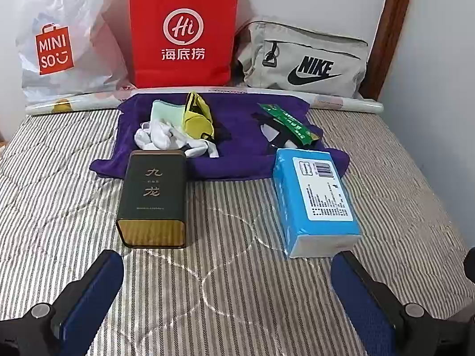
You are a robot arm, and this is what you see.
If an object sitting exactly at the photo's centre swapped places with the dark box at (151, 211), which way would that object move, right or left?
A) right B) left
B
Suppose someone at the camera is told the yellow pouch is leftward of the green packet at (280, 114). Were they told the truth?
A) no B) yes
B
If the yellow pouch tows the green packet at (280, 114) behind it, which way is the pair heading in the image, left or right?
A) right B) left
B
Suppose the image were accidentally flipped top-to-bottom. On which side of centre would the dark box at (151, 211) then be, left or right?
A) right B) left
B
